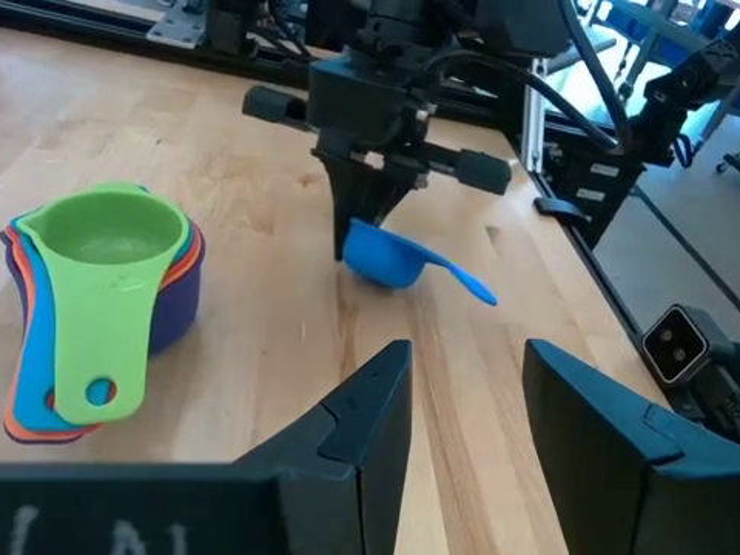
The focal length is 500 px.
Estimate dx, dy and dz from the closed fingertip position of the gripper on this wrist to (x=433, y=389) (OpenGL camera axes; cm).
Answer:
(1.8, -4.8, -19.4)

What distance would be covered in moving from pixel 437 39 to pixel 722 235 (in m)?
3.13

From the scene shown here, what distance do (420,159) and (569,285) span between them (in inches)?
7.51

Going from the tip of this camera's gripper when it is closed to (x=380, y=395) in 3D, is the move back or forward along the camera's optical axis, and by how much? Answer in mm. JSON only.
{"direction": "back", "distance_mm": 30}

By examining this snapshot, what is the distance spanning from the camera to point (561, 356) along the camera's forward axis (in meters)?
0.09

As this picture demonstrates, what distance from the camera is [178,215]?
27.3 cm

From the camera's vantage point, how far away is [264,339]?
1.004 feet

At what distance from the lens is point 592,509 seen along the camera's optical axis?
69 mm

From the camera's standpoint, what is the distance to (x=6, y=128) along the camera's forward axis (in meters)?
0.42

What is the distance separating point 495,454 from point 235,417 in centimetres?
14.2

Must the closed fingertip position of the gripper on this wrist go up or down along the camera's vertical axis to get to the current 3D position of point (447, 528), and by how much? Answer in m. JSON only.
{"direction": "down", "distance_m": 0.101}

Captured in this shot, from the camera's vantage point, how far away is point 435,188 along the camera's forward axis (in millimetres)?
501

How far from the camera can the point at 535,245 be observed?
0.46 meters

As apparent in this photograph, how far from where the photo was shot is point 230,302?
324mm

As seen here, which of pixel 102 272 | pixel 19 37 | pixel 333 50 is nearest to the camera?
pixel 102 272

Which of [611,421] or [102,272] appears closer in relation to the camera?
[611,421]

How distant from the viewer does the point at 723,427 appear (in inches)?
12.05

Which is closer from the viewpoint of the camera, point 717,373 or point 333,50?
point 717,373

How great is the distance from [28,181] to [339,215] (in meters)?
0.22

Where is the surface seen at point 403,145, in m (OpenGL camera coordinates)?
(0.022, 0.083, -0.317)

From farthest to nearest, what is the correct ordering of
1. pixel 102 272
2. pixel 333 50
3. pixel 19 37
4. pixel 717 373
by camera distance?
1. pixel 333 50
2. pixel 19 37
3. pixel 717 373
4. pixel 102 272

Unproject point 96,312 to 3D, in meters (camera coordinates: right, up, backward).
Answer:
(-0.113, -0.014, -0.218)

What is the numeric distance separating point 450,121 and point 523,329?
1.265ft

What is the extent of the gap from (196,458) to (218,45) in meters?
0.52

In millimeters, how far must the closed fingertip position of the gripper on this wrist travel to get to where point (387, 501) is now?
36

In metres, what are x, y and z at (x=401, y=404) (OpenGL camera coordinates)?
(0.006, -0.023, -0.091)

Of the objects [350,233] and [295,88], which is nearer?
[350,233]
